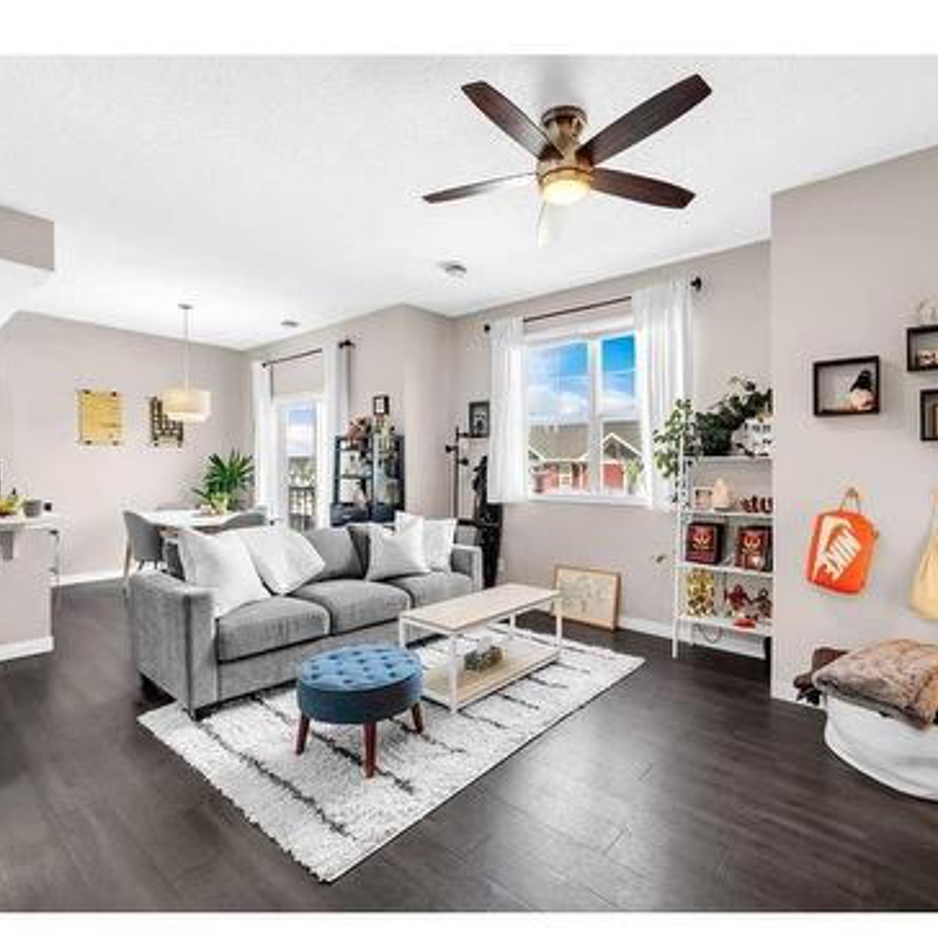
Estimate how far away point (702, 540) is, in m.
3.568
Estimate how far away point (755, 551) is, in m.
3.354
